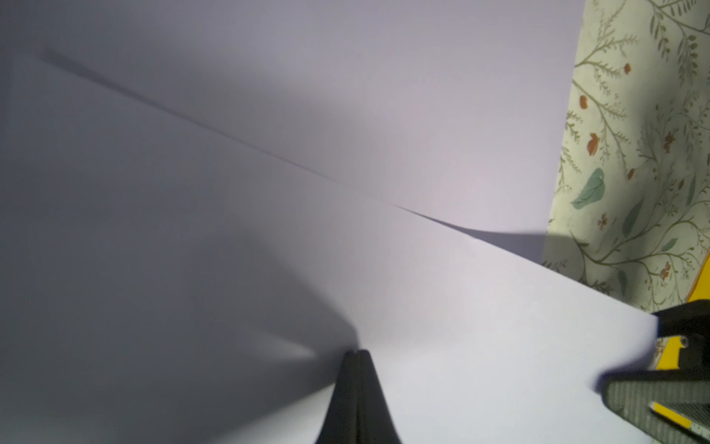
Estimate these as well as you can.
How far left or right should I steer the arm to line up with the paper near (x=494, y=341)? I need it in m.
Maybe 0.069 m to the right.

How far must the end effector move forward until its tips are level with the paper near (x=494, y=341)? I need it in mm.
Something like 21 mm.

